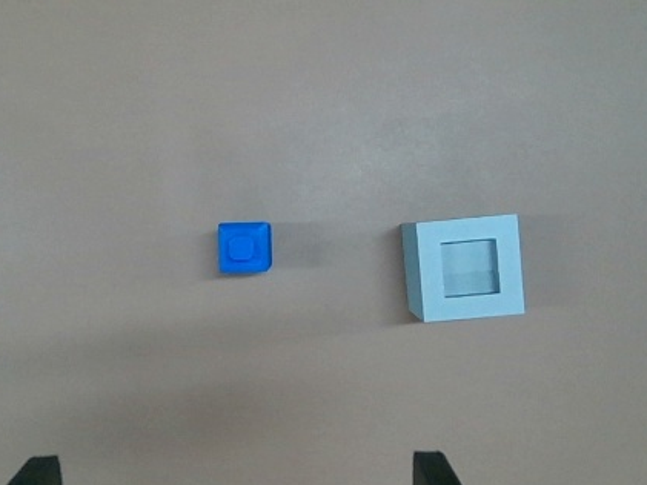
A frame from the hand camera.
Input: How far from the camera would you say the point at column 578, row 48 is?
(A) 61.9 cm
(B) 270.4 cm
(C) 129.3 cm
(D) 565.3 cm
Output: A
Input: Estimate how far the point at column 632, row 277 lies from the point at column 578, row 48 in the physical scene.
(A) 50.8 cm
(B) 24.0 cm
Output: B
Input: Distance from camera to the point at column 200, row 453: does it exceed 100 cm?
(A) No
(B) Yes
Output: A
